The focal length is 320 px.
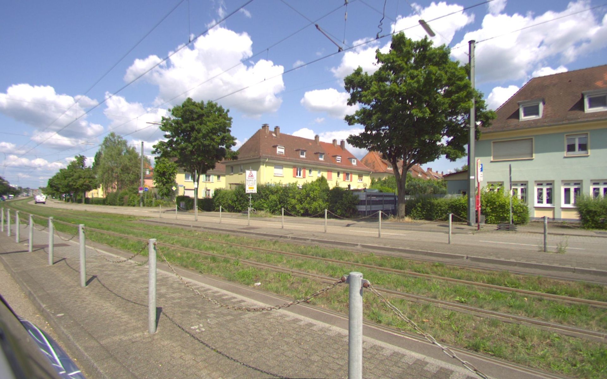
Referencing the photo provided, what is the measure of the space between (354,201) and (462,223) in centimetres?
740

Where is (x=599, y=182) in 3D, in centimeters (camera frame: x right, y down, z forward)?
(1827, -36, 1913)

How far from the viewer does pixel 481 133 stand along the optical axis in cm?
1984

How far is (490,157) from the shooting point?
902 inches

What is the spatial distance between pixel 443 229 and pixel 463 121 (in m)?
7.48

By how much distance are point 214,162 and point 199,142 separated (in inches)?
183

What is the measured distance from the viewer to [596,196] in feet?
63.0

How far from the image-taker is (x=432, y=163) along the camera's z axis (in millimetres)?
19840

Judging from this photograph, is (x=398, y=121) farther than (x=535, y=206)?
No

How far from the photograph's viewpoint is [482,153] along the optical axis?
23253mm

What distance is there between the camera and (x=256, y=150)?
41.2 m

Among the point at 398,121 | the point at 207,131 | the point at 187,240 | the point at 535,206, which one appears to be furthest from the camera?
the point at 207,131

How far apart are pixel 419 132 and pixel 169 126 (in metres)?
26.4

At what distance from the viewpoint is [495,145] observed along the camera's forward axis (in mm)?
22849

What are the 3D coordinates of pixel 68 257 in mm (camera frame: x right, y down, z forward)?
(-5360, 1574, 7338)

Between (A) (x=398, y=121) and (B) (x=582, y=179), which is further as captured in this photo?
(B) (x=582, y=179)

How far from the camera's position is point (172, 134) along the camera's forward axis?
110 ft

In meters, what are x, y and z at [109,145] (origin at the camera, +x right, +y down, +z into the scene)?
(-40.39, -8.89, 67.46)

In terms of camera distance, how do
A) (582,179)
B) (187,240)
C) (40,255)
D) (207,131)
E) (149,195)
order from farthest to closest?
(149,195) > (207,131) > (582,179) > (187,240) > (40,255)

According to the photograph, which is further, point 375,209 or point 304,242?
point 375,209

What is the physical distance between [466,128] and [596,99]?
813 cm

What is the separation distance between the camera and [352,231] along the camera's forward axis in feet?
55.2

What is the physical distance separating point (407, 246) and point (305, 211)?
1744 cm
